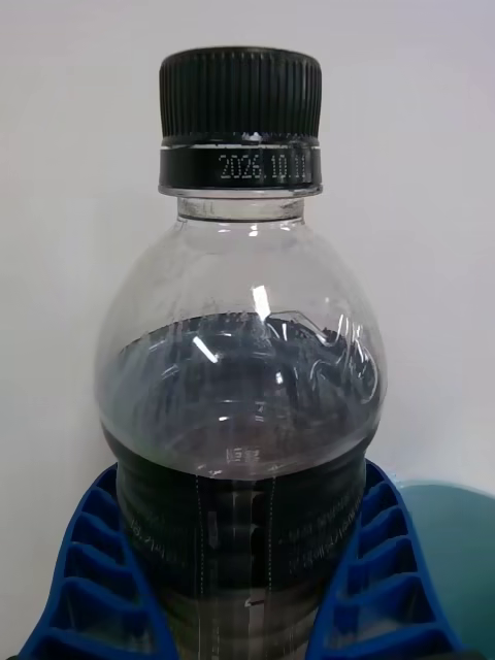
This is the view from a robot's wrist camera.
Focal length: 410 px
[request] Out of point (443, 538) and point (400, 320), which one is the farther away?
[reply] point (443, 538)
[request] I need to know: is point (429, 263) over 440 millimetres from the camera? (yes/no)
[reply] no
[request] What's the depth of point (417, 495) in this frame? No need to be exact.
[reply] 326 millimetres
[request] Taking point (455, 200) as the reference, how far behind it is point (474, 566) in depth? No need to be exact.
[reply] 101 millimetres
